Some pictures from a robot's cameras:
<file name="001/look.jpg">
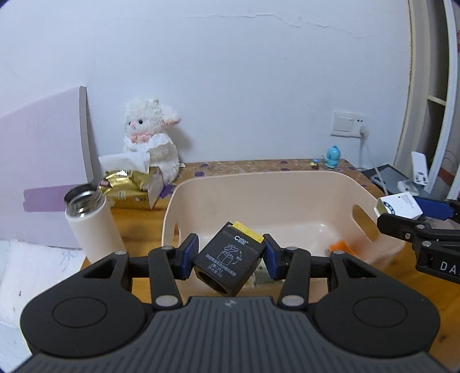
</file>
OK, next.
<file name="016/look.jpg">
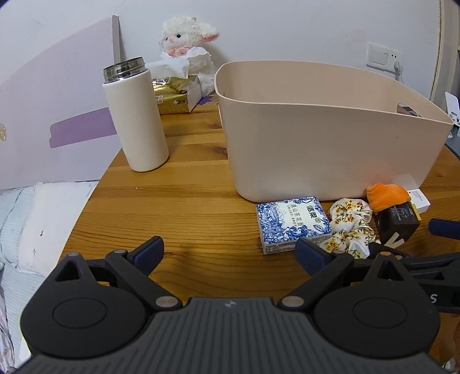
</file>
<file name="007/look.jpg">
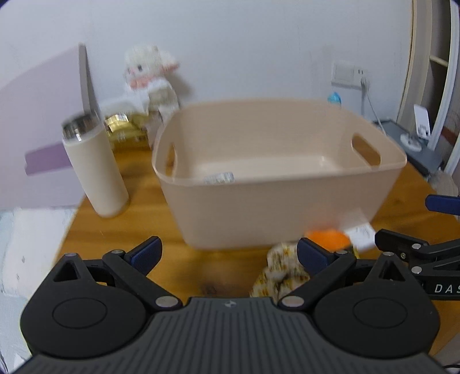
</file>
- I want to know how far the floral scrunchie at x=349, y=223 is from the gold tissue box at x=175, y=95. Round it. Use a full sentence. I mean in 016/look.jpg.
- The direct distance between the floral scrunchie at x=349, y=223 and the gold tissue box at x=175, y=95 works out to 15 inches.
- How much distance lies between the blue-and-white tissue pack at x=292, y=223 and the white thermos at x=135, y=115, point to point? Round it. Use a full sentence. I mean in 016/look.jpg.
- In the real scene, the blue-and-white tissue pack at x=292, y=223 and the white thermos at x=135, y=115 are separated by 8 inches, point to point.
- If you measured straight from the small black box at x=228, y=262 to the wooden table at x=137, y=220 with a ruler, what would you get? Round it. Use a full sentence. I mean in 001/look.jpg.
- The straight-line distance between the small black box at x=228, y=262 and the wooden table at x=137, y=220 is 13 inches.
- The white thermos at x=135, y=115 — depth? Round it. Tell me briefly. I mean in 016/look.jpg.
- The depth of the white thermos at x=135, y=115 is 9 inches.
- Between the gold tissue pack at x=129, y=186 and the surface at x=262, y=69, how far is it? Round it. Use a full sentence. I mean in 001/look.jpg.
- From the surface at x=262, y=69 to the gold tissue pack at x=129, y=186 it is 18 inches.
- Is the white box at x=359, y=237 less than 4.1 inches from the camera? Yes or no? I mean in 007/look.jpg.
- No.
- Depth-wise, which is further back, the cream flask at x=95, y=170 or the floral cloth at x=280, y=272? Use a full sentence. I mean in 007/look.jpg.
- Between the cream flask at x=95, y=170 and the floral cloth at x=280, y=272, the object deeper in the scene is the cream flask.
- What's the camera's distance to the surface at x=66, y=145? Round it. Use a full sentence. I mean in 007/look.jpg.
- The camera sees the surface at x=66, y=145 at a depth of 8 inches.
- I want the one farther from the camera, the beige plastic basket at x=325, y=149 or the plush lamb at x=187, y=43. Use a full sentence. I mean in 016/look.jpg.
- In terms of distance to the camera, between the beige plastic basket at x=325, y=149 and the plush lamb at x=187, y=43 the larger belongs to the plush lamb.
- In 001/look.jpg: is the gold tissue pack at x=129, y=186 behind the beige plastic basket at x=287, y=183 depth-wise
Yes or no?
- Yes.
